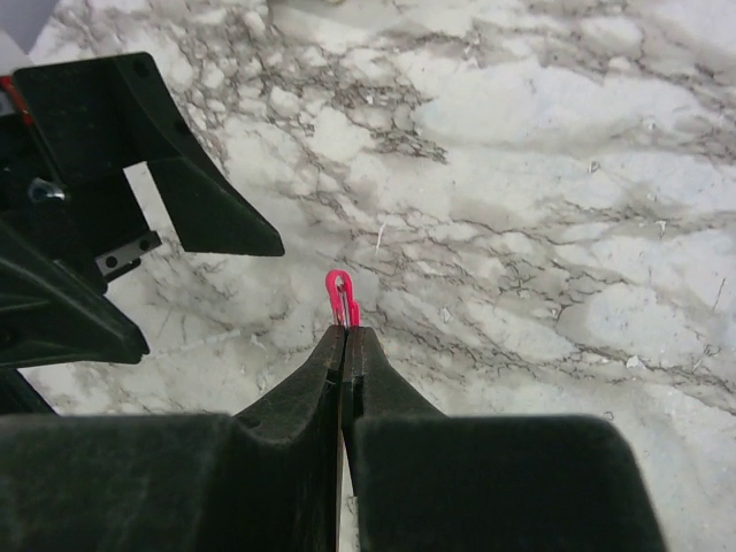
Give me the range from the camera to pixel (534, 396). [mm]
298 mm
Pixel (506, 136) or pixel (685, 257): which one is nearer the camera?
Pixel (685, 257)
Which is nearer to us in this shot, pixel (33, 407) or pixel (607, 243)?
Pixel (607, 243)
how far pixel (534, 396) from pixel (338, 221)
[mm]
196 mm
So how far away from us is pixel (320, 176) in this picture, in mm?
382 mm
